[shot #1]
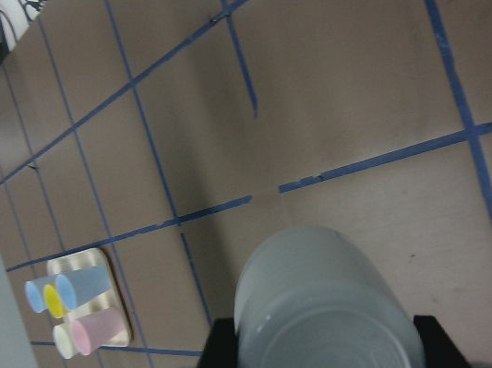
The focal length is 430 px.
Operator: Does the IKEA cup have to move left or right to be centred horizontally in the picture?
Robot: right
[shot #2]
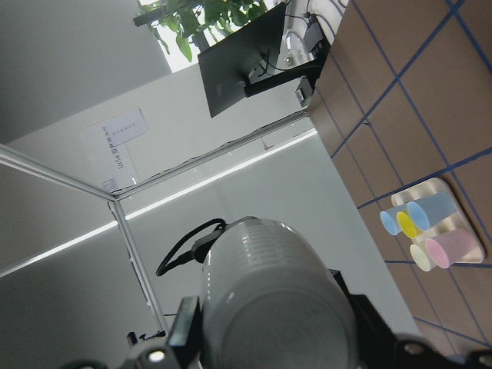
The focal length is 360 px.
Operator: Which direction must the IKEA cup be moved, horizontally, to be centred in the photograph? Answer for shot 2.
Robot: left
